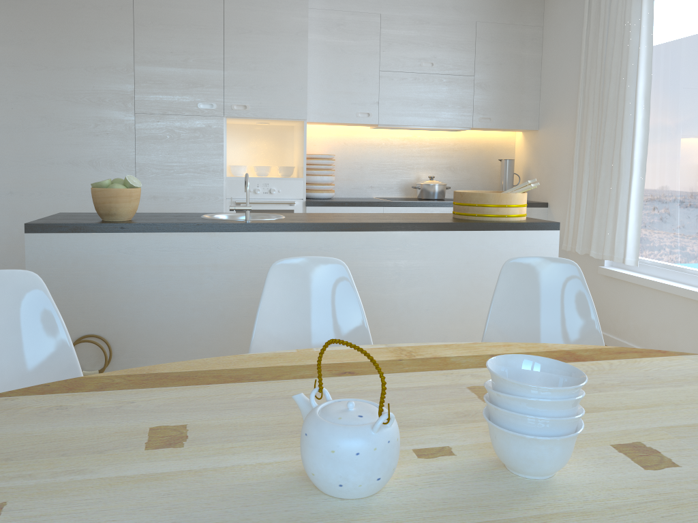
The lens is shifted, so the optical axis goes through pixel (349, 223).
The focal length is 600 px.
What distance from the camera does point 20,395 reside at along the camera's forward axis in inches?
47.4

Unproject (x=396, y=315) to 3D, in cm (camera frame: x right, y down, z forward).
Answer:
(22, 43, 281)

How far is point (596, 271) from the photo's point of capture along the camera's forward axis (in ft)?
14.2

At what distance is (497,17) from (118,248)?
3.69m

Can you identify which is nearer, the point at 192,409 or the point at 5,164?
the point at 192,409

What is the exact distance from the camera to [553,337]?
6.76 ft

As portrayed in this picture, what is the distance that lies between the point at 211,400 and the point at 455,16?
4.29m

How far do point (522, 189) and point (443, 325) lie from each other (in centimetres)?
78

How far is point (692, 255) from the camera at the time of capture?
11.8 feet

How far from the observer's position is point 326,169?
15.8 feet

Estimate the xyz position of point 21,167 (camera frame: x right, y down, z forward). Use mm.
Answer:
(-2188, -376, 4031)

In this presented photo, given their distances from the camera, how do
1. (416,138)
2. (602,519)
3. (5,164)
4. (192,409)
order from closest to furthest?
(602,519) → (192,409) → (5,164) → (416,138)

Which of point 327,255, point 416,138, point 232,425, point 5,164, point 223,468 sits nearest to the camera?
point 223,468

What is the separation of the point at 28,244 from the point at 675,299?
3459 mm

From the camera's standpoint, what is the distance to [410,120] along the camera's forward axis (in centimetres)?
482

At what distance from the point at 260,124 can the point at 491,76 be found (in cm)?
193

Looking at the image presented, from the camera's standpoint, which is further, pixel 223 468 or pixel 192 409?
pixel 192 409

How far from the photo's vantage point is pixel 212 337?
2.63 m

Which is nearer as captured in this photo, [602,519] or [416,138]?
[602,519]

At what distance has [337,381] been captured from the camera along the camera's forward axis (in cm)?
132

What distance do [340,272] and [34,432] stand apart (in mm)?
1108

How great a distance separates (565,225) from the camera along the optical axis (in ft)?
15.4

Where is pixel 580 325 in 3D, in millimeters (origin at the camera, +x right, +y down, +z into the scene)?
(783, 347, 2041)
